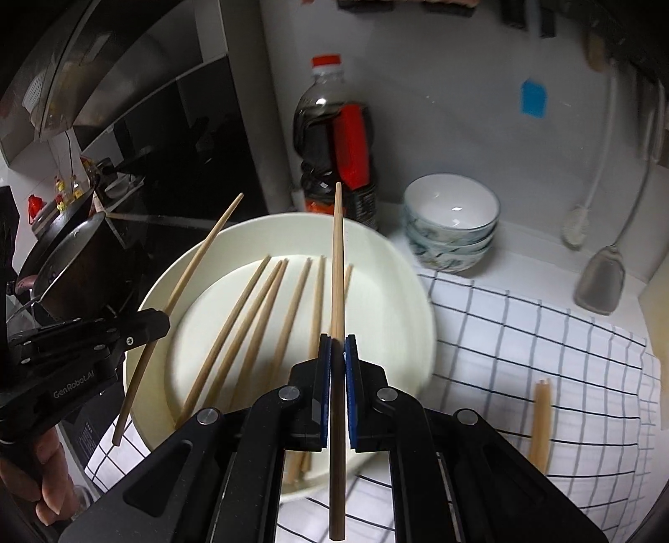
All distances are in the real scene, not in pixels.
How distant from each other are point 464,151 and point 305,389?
1.102 feet

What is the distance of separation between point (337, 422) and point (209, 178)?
420mm

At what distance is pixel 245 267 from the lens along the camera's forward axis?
12.62 inches

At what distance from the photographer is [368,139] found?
250 mm

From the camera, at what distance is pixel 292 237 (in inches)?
12.14

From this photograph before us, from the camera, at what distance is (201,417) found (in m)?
0.06

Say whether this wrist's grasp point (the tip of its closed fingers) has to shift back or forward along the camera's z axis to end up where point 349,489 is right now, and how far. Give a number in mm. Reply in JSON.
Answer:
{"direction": "forward", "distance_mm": 37}

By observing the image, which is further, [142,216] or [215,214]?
[142,216]

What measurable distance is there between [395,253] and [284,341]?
0.13 m

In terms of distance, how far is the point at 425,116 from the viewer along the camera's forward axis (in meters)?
0.26

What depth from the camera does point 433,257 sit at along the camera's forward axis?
10.85 inches

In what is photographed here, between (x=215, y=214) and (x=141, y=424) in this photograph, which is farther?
(x=215, y=214)

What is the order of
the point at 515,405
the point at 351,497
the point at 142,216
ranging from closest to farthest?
1. the point at 351,497
2. the point at 515,405
3. the point at 142,216

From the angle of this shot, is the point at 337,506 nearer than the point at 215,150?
Yes

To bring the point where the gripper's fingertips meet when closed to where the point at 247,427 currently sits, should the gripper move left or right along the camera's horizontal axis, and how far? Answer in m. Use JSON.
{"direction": "left", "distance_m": 0.026}

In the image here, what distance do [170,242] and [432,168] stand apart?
502mm

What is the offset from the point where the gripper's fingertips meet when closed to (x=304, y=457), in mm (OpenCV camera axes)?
(-26, 99, 39)

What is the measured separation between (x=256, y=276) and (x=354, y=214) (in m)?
0.14

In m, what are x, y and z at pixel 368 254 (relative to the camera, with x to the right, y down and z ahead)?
(0.034, -0.033, 0.269)

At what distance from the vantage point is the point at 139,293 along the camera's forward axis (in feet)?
1.01

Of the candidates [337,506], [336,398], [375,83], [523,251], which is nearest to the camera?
[337,506]

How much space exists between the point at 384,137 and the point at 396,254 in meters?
0.19

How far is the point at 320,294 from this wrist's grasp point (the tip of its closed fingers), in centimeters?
15.2

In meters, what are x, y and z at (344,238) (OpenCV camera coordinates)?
(0.010, -0.052, 0.282)

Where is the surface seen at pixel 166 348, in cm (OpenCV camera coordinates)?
(-19.6, 7.4, 24.5)

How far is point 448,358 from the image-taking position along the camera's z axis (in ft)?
0.78

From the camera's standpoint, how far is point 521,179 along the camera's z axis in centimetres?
25.9
